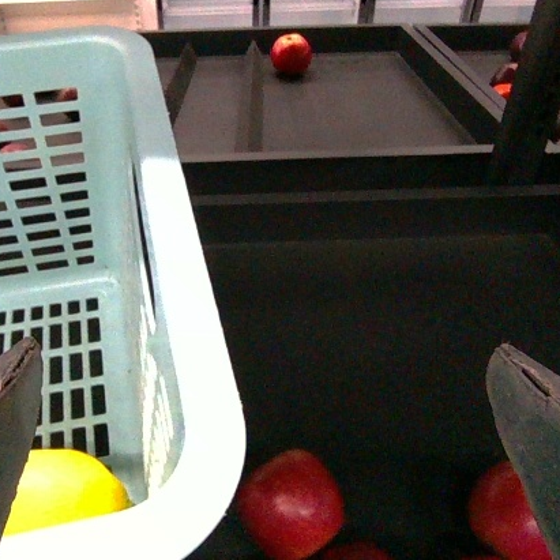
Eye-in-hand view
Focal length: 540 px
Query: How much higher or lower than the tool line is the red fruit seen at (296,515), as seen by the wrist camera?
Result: 0.250 meters down.
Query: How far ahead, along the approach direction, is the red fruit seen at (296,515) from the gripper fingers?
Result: Approximately 0.131 meters.
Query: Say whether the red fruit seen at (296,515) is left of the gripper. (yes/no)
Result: No.
